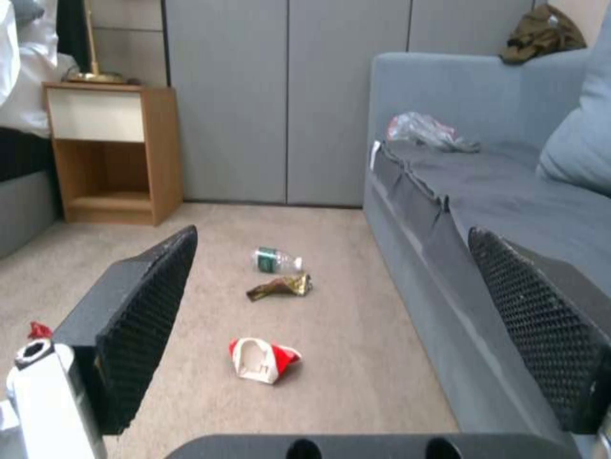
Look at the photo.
Q1. How far back from the lens is the spot at (54, 202)?
A1. 130 centimeters

Q2. Find the depth of the spot at (212, 277).
A2. 103 centimeters

Q3. What is the true 3D distance from the spot at (387, 227) to the spot at (88, 79)?
A3. 129 centimeters

